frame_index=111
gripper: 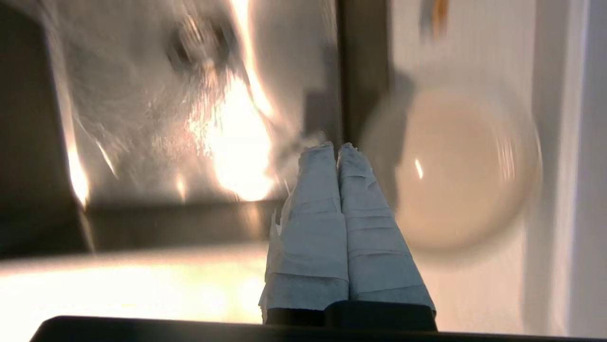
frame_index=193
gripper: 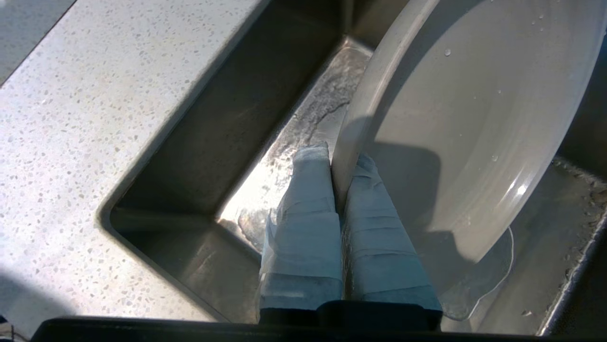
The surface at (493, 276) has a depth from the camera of 42.5 centimetres.
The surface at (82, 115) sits 27.2 centimetres from the camera.
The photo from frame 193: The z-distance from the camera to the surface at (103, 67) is 28.0 centimetres.
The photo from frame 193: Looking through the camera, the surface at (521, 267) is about 42.6 centimetres away.
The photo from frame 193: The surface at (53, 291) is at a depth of 24.3 centimetres.
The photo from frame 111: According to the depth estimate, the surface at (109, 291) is 33.9 centimetres from the camera.
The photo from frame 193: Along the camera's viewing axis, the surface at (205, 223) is 44.2 centimetres out.
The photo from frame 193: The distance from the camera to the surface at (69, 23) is 28.9 centimetres.
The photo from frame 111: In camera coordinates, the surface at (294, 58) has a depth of 54.2 centimetres.
